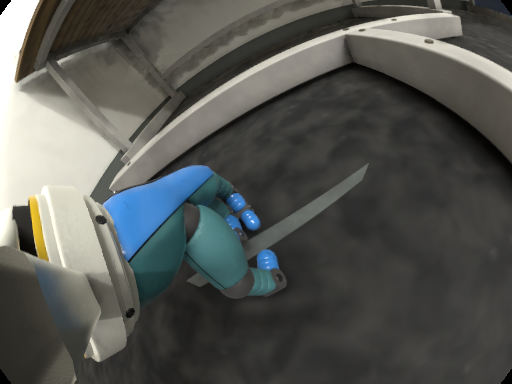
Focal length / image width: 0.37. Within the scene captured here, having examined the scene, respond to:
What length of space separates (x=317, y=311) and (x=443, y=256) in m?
0.099

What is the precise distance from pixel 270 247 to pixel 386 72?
30.7 centimetres

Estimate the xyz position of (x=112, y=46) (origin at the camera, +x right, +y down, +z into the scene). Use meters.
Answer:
(-0.944, -0.957, 0.700)

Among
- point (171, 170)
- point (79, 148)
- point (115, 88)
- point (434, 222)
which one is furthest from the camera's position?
point (115, 88)

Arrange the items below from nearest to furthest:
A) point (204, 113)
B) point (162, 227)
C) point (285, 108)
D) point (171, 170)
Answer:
1. point (162, 227)
2. point (285, 108)
3. point (204, 113)
4. point (171, 170)

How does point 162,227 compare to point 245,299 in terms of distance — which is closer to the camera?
point 162,227

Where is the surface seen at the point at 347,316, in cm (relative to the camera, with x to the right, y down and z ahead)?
(6.0, 8.2, 9.4)

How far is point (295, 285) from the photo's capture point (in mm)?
127

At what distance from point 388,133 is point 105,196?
87.7cm

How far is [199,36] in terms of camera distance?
0.885 m

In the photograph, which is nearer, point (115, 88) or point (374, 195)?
point (374, 195)

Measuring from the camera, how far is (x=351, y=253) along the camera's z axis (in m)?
0.120

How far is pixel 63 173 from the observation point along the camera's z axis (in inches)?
17.14

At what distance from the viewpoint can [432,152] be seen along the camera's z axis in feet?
0.389

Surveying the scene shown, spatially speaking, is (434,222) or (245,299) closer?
(434,222)

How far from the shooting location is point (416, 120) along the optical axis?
146 millimetres

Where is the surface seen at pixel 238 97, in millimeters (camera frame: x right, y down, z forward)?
(-33, -178, 322)

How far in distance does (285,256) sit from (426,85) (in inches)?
10.28

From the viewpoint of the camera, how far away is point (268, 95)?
325mm

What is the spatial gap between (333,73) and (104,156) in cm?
89.7

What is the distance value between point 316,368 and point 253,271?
0.084m

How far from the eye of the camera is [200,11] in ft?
2.451

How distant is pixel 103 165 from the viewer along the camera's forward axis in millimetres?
621
